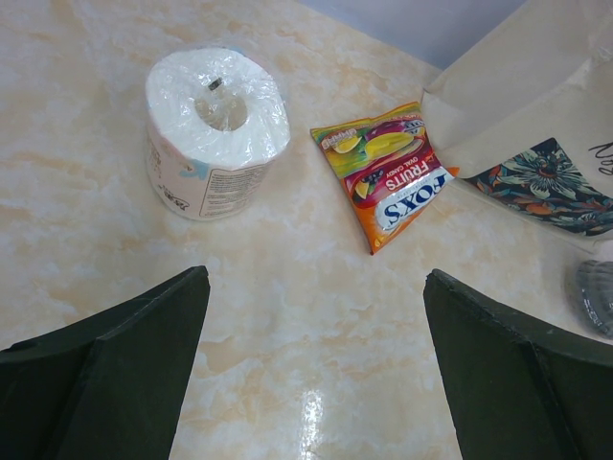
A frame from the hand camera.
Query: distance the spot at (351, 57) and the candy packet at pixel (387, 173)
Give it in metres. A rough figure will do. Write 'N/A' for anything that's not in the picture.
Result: 0.22
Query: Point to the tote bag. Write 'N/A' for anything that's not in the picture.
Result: (536, 126)
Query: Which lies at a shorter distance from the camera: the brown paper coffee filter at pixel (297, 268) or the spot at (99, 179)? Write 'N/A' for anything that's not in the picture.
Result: N/A
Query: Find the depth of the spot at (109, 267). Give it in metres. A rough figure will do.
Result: 0.31
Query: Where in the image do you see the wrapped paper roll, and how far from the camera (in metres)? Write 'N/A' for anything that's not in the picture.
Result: (215, 129), 0.26 m
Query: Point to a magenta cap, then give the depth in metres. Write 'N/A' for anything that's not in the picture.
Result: N/A
